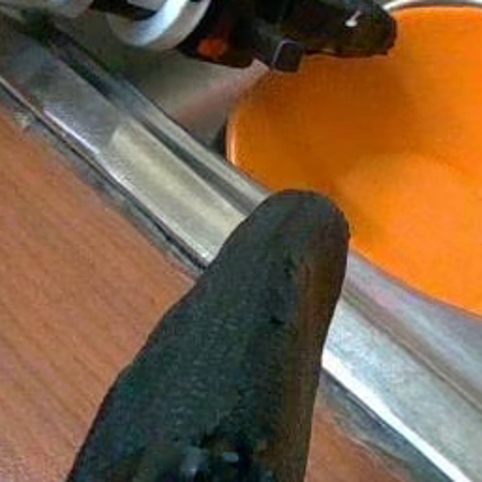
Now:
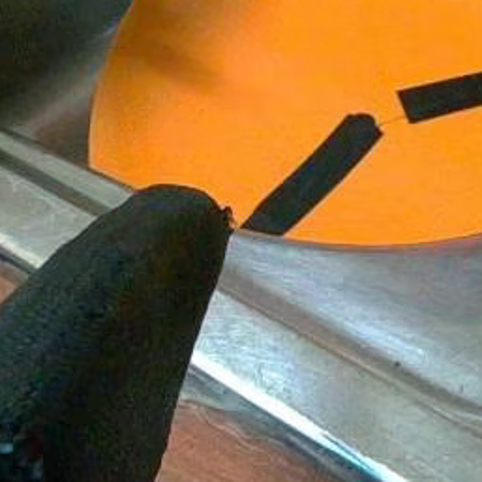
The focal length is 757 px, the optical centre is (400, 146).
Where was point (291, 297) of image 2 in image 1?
[461, 364]
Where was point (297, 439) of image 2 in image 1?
out of view
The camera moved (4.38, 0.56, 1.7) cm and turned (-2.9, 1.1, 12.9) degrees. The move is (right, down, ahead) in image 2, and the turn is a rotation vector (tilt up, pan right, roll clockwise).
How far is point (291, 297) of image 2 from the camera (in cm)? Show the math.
Same point in image 1: (461, 364)
Lens distortion: small
With the camera's turn undone = (461, 364) rotated by (2.9, -1.1, -12.9) degrees = (488, 306)
Parallax in x = 488 - 291 = 197 px
Pixels from centre = 488 - 400 = 88 px
Depth = (focal length * move right - pixels from centre * move ahead) / parallax = (757 * 4.38 - 88 * 1.7) / 197 = (3315.66 - 149.6) / 197 = 3166.06 / 197 = 16.1 cm
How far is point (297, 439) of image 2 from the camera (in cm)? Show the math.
Same point in image 1: out of view, so can't triangulate
Depth: about 13.8 cm
